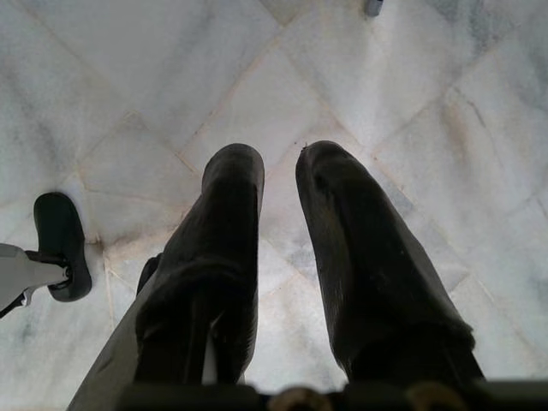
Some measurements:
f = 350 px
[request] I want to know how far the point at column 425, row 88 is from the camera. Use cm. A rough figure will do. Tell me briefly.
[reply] About 63 cm.
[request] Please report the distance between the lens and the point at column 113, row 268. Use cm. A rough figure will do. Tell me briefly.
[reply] 63 cm or so.
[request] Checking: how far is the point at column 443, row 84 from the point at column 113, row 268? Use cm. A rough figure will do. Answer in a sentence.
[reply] That's roughly 69 cm.
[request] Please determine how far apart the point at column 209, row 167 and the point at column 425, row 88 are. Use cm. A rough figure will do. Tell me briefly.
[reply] Looks like 61 cm.
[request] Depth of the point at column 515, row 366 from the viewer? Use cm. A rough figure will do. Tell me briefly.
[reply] Somewhere near 72 cm.
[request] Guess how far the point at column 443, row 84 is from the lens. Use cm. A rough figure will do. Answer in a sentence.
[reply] That's 63 cm.
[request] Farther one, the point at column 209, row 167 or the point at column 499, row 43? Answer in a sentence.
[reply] The point at column 499, row 43 is the farther one.
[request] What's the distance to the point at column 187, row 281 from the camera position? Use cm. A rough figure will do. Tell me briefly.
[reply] 8 cm.
